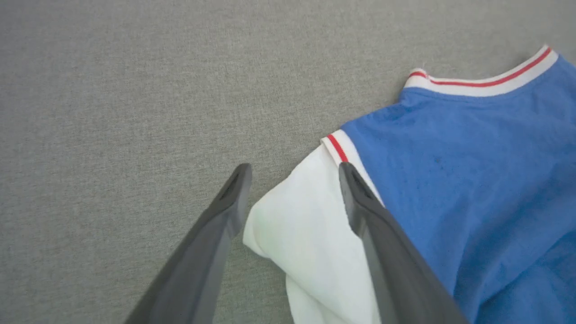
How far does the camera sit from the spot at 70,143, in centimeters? 15.1 cm
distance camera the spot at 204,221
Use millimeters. 74 mm
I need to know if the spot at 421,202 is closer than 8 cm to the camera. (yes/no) no
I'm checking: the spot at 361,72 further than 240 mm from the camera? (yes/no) no
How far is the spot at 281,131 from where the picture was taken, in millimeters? 162 mm
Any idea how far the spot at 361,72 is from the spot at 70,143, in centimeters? 22.8 cm
